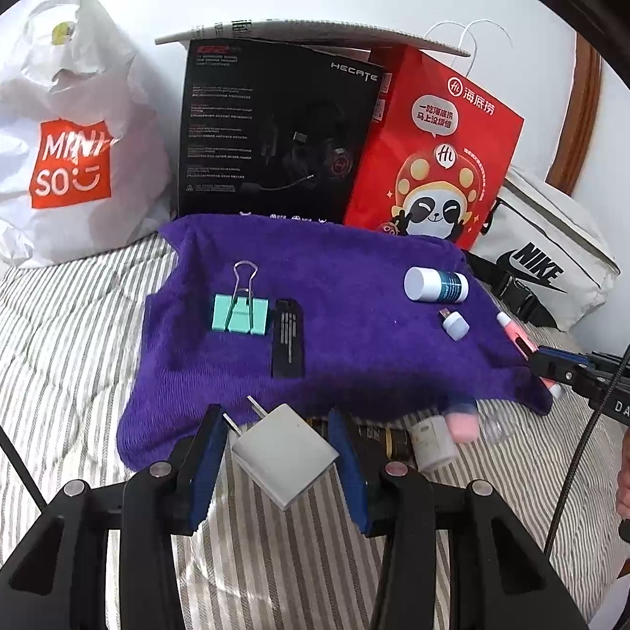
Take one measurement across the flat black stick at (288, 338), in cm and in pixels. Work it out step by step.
Physical span ≈ 2.4 cm
Edges: (272, 338), (304, 338)
Span in the image = 304 - 272 = 32 px
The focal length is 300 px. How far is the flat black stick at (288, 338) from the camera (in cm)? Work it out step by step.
Distance = focal length · physical span / span in the image = 300 · 2.4 / 32 = 22.5 cm
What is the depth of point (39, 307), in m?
0.219
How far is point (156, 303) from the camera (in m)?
0.185
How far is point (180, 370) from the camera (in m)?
0.164
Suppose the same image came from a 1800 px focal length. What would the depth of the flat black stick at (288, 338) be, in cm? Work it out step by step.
Distance = focal length · physical span / span in the image = 1800 · 2.4 / 32 = 135.0 cm
